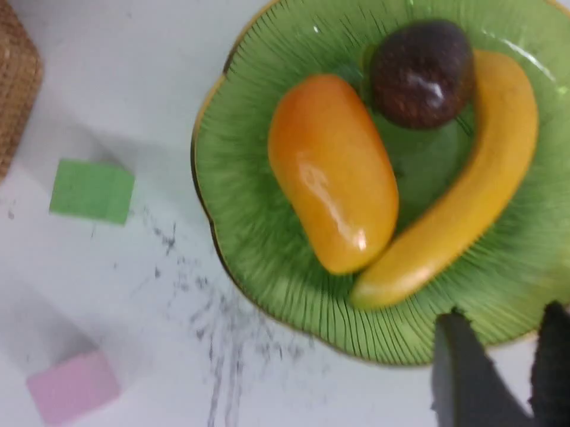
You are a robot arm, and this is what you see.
Please tell me the depth of the spot at (199, 238) as seen from the camera. Give it in m.
=> Roughly 0.355m from the viewpoint.
How far is the spot at (0, 409) from me, looking through this camera, in m?
=> 0.349m or so.
Could you work out the distance between the spot at (227, 220) and the spot at (527, 194), in m?
=> Just about 0.188m.
Estimate the camera's range to the spot at (513, 151). Give it in m.
=> The depth is 0.296m.
Guess how far the spot at (108, 40) is from the lens. Give it in m.
=> Close to 0.375m.
